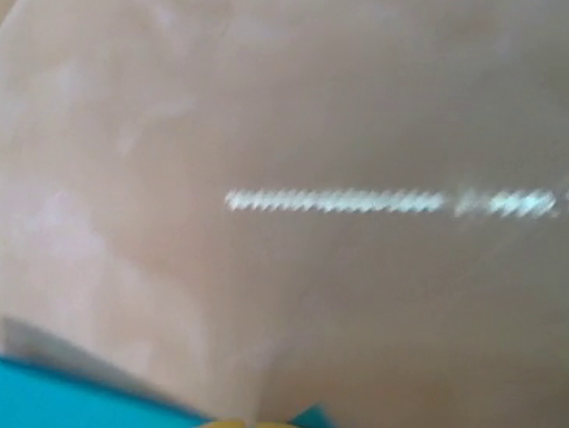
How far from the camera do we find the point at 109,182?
108 millimetres

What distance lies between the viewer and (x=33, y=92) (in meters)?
0.12

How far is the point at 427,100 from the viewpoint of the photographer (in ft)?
0.26

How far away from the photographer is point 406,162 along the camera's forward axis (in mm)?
81

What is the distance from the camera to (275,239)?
92 millimetres

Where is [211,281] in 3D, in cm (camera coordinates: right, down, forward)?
(-1.2, 1.1, 9.9)

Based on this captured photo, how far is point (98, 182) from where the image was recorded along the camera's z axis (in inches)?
4.31

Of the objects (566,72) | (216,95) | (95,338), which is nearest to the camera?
(566,72)

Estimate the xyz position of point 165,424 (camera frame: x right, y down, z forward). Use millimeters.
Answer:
(-21, 36, 104)

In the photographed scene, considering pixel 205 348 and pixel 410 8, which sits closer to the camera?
pixel 410 8

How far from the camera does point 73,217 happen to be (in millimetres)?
114

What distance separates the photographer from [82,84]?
0.11 m

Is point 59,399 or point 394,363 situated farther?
point 59,399

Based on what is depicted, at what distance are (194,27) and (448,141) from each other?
44mm

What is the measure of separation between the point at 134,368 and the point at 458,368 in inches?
2.32

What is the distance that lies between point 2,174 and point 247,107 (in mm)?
62

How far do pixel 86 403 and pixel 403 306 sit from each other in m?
0.07

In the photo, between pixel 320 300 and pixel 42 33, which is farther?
pixel 42 33

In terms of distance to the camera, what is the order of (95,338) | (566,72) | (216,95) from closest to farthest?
(566,72) → (216,95) → (95,338)

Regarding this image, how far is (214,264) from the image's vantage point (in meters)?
0.10

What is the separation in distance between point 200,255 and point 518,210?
0.162 ft

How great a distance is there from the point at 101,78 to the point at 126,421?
62 millimetres

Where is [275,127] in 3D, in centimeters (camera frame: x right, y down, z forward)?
(-0.1, -1.3, 9.0)
